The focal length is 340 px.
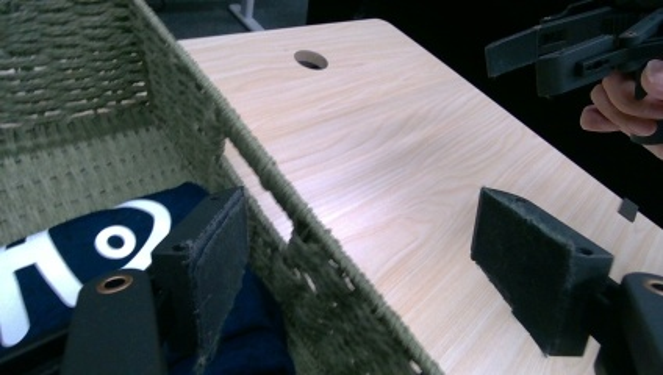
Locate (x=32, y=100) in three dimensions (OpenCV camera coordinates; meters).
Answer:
(-0.240, -0.070, 0.270)

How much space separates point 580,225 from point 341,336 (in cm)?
38.5

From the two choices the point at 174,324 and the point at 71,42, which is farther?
the point at 71,42

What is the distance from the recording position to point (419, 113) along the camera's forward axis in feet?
1.562

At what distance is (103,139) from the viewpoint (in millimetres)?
294

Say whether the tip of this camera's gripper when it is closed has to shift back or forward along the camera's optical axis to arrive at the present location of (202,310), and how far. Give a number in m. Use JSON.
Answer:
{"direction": "back", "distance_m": 0.045}

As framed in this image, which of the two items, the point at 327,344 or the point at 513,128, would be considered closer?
the point at 327,344

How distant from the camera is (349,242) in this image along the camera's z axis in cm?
30.5

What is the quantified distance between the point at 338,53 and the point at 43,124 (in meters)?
0.376

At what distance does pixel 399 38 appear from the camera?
618mm

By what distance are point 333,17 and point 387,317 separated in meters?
1.581

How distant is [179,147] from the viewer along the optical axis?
0.991 feet

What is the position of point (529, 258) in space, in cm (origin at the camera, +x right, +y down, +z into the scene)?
(4.6, 1.6, 7.8)

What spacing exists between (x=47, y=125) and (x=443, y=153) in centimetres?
41.0

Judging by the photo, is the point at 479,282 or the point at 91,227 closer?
the point at 91,227

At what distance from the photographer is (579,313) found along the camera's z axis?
70 millimetres

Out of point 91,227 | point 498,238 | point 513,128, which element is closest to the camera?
point 498,238

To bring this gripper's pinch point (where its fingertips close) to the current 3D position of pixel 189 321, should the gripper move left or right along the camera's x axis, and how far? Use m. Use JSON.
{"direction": "left", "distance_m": 0.038}

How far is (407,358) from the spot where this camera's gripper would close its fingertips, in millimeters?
72

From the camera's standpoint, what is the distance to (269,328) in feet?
0.621

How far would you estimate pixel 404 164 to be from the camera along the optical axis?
39.6 centimetres

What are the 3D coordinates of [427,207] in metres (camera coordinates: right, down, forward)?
(0.102, 0.021, 0.362)

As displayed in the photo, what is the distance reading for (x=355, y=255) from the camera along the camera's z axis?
300 mm

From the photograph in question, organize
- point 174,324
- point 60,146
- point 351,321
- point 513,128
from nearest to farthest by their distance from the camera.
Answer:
point 174,324
point 351,321
point 60,146
point 513,128

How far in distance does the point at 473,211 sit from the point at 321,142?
0.609 ft

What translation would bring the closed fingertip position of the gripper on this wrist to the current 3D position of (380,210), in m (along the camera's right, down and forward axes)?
(0.040, 0.015, 0.228)

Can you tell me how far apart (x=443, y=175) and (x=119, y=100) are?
348 millimetres
